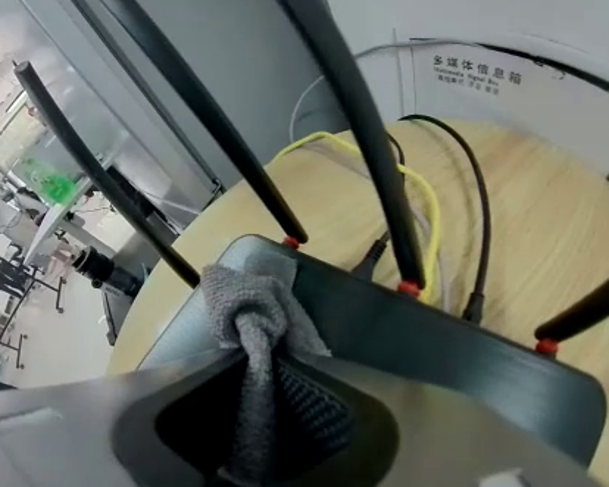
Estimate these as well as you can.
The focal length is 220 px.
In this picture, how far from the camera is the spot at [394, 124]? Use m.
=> 0.262 m
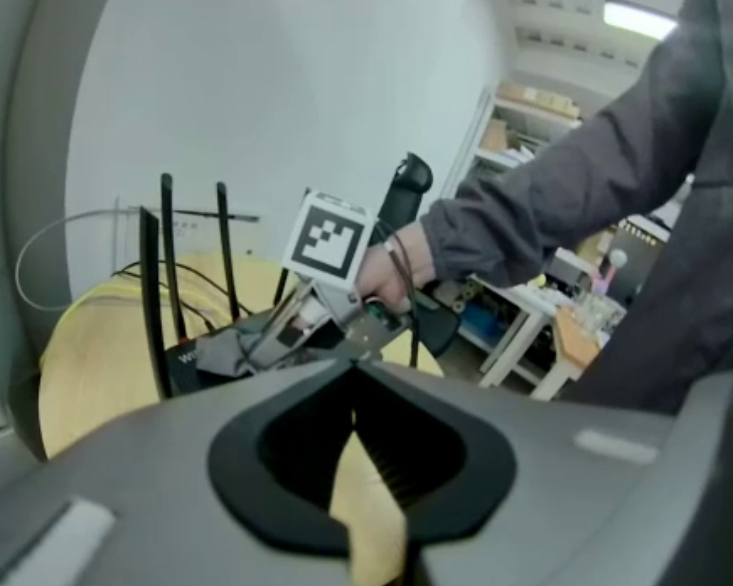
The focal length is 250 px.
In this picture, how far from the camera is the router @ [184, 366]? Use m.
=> 0.227 m
